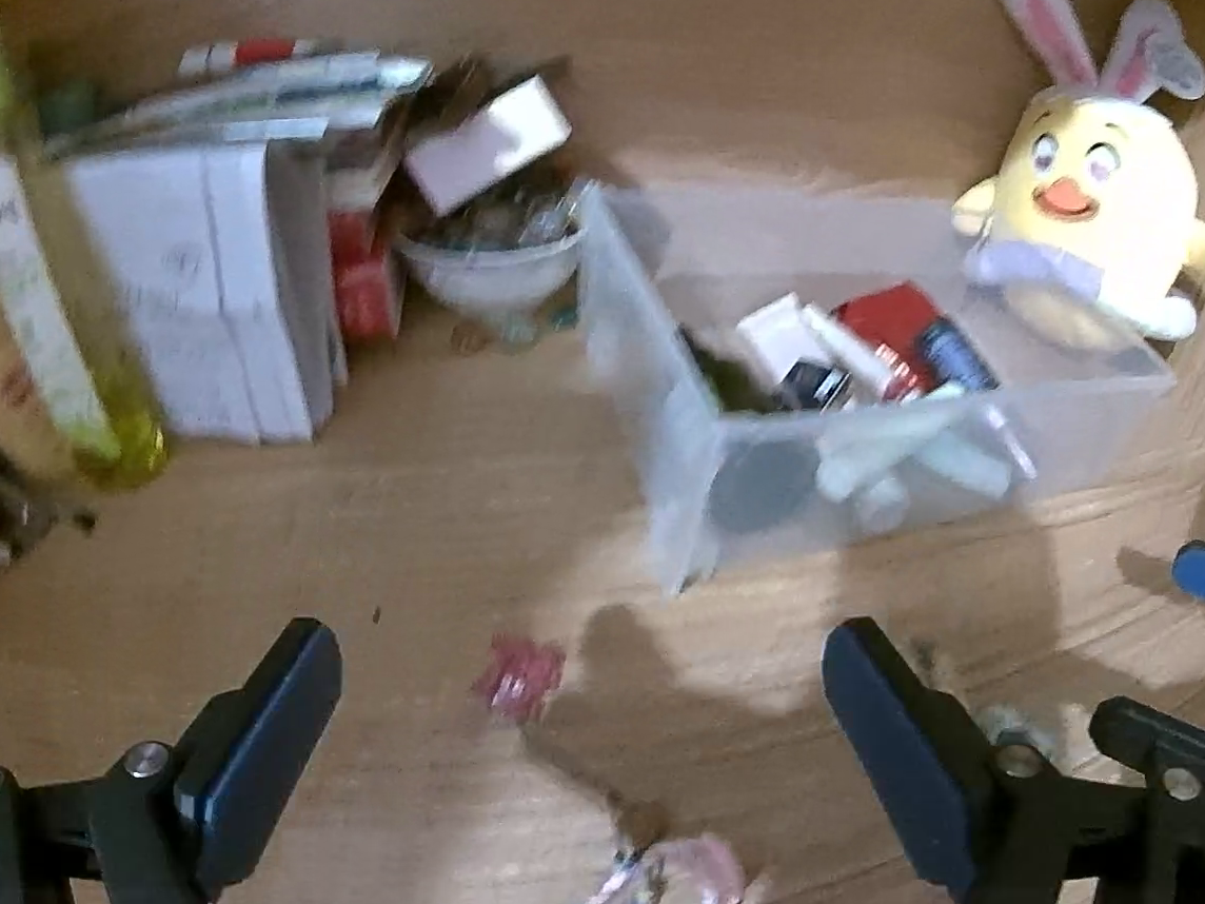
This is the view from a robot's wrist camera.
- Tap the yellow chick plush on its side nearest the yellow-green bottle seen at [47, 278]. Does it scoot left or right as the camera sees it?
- right
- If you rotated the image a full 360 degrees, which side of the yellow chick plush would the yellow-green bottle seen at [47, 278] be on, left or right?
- left
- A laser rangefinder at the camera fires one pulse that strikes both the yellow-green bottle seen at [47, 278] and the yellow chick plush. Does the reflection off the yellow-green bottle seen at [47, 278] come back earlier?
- yes
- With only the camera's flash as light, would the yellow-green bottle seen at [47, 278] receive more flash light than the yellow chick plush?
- yes
